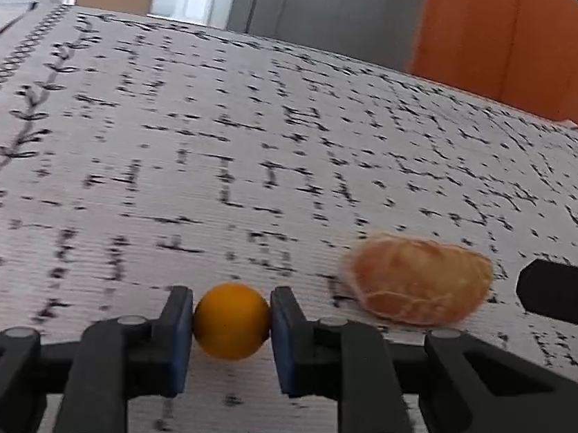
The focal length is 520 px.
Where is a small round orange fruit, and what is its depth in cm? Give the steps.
Location: (233, 315)
Edge pixels: (231, 282), (231, 360)
Size in the image = 360 - 282 = 78 px
Actual size ≈ 2.1 cm
Distance = focal length × actual size / size in the image = 520 × 2.1 / 78 = 14.0 cm
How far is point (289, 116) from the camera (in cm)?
33.7
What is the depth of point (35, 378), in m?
0.086
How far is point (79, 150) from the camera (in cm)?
24.8
